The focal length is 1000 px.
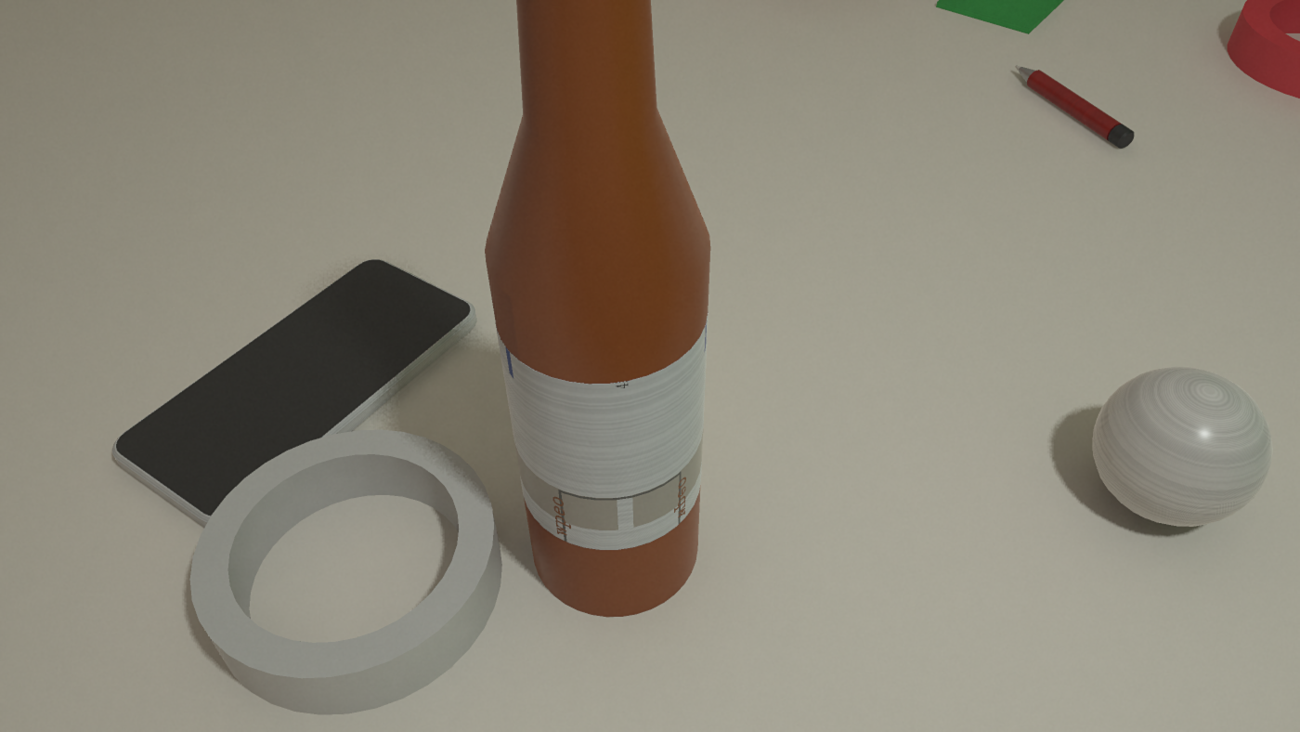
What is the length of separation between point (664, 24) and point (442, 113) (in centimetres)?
16.8

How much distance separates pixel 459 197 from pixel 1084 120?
346 mm

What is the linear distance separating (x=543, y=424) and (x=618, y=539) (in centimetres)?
5.3

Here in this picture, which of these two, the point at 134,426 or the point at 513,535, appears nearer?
the point at 513,535

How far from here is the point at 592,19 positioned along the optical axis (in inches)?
8.12

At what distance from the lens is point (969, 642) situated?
1.095 feet

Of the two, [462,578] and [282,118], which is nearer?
[462,578]

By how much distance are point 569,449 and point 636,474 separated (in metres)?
0.022

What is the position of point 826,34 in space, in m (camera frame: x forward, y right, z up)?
(0.638, 0.113, 0.212)

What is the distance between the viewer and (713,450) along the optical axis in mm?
394

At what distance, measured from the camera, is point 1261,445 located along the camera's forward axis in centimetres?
33.2

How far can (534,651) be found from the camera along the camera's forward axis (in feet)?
1.092

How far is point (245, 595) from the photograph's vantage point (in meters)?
0.343

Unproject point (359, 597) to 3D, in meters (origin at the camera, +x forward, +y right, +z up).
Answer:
(0.348, -0.101, -0.081)

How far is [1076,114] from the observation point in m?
0.558

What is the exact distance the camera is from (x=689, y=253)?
25.1cm

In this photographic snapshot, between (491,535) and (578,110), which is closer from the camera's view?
(578,110)
